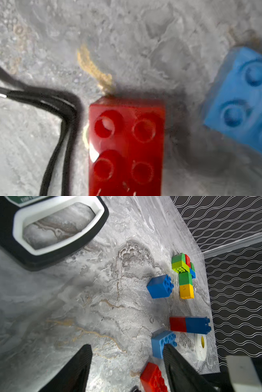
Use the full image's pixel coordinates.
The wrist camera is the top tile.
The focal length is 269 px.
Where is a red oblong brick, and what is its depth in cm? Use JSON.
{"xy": [125, 177], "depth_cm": 11.4}
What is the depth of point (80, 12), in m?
0.126
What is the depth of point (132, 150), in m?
0.112
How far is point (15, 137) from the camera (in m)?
0.138
